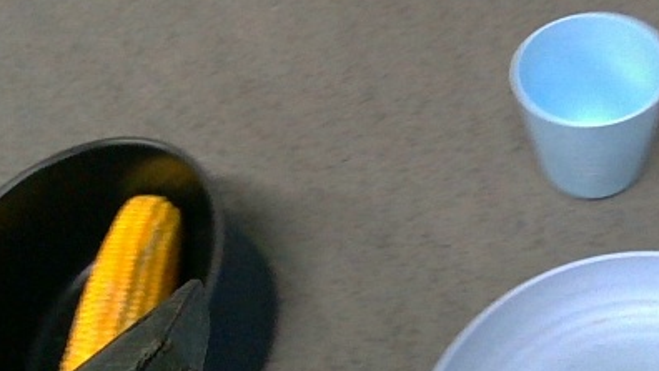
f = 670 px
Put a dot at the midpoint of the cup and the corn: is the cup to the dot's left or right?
Right
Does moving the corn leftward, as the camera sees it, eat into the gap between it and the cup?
No
